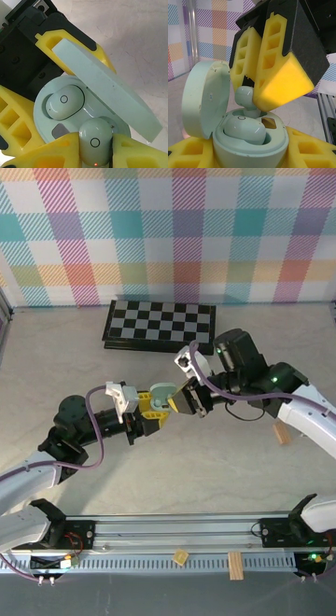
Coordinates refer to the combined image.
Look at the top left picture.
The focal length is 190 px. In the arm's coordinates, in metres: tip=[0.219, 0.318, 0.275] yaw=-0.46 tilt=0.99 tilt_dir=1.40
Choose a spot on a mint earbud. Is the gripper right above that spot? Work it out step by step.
Mint earbud: pixel (95, 142)
Going straight down, the gripper lands at: (95, 144)
Error right in the image ~ 0.006 m
Error up in the image ~ -0.001 m
Image right, in the arm's axes = (cos(yaw), sin(yaw)) = (cos(-0.46), sin(-0.46)) = (0.896, -0.444)
Image up, in the arm's axes = (-sin(yaw), cos(yaw)) = (0.444, 0.896)
Move = error right * image right + error up * image up = 0.006 * (0.896, -0.444) + (-0.001) * (0.444, 0.896) = (0.005, -0.004) m
Goal = tip + move = (0.219, 0.318) + (0.005, -0.004) = (0.224, 0.314) m
Length of the move = sqrt(0.005**2 + (-0.004)**2) = 0.006 m
Lined up (within 0.02 m)? 0.006 < 0.02, so yes
